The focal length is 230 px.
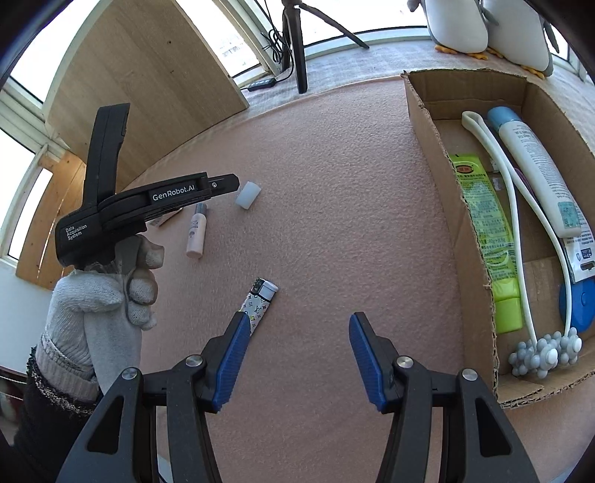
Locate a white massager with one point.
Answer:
(548, 356)

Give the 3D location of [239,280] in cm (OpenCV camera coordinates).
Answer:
(-5.8, 2.2, 22.1)

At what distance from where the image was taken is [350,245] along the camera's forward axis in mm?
185

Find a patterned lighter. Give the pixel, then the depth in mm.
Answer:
(258,304), 191 mm

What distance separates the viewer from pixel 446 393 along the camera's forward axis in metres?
0.06

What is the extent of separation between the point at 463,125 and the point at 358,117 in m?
0.12

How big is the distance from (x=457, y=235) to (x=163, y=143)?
1.849ft

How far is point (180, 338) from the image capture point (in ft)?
0.76

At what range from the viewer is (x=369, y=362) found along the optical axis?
81 millimetres

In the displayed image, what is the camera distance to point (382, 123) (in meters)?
0.21

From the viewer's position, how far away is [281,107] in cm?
30.0

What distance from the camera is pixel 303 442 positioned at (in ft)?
0.47

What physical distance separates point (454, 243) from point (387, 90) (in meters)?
0.23

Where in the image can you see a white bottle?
[536,174]

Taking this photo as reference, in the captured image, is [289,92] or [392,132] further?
[289,92]

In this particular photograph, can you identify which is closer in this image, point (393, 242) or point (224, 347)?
point (224, 347)

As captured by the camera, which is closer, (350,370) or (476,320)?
(476,320)

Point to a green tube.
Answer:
(483, 237)

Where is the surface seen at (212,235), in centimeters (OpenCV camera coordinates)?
(-10.3, -2.7, 26.1)

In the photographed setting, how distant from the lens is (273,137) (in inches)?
10.93

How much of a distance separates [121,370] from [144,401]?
0.12 m
